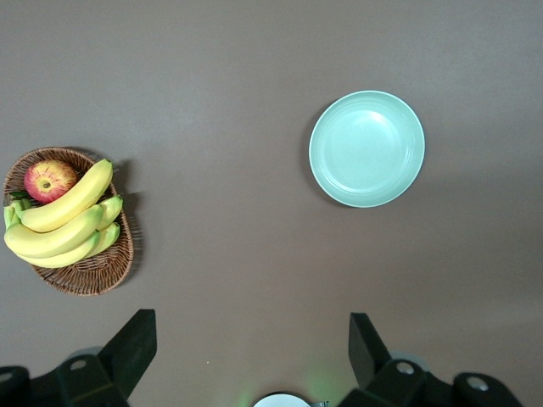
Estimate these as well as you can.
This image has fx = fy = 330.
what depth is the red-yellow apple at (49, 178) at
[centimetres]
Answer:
approx. 53.5 cm
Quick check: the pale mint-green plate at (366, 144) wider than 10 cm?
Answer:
yes
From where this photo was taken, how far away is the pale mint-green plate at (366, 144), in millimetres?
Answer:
approx. 581 mm
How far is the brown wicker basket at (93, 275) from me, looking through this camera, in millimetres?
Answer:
approx. 626 mm
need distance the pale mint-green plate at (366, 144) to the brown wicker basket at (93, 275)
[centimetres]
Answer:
approx. 56.7 cm
